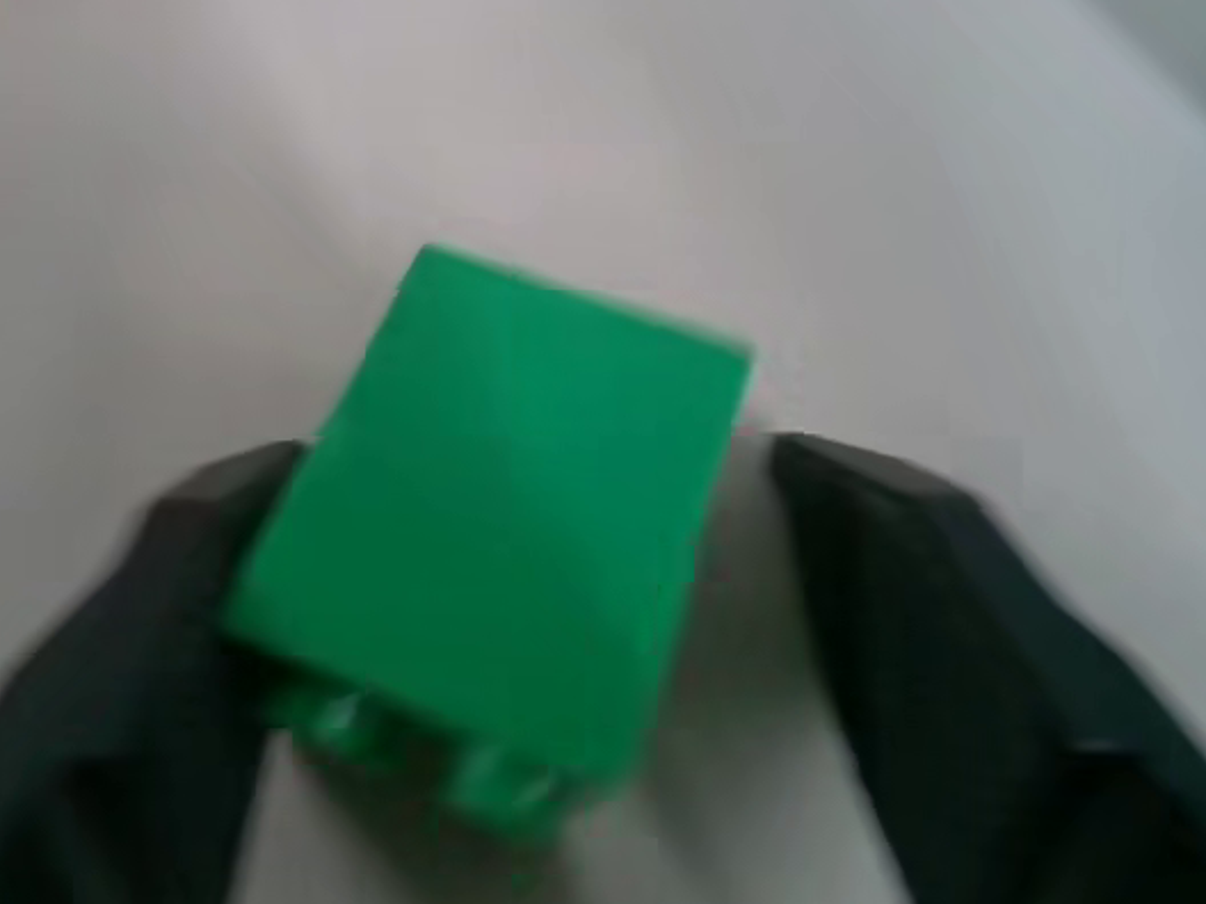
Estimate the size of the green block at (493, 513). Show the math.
True size ≈ 4.4 cm
Edges: (412, 736), (574, 292)
Size in the image = √((574 − 412)² + (736 − 292)²) = 473 px
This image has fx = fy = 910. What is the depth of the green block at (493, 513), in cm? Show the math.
Depth = focal length × true size ÷ size in the image = 910 × 4.4 ÷ 473 = 8.5 cm
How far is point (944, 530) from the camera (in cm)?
7.1
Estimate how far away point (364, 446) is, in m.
0.081
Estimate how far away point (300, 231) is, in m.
0.124
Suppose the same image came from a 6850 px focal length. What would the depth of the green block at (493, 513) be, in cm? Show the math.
Depth = focal length × true size ÷ size in the image = 6850 × 4.4 ÷ 473 = 63.7 cm
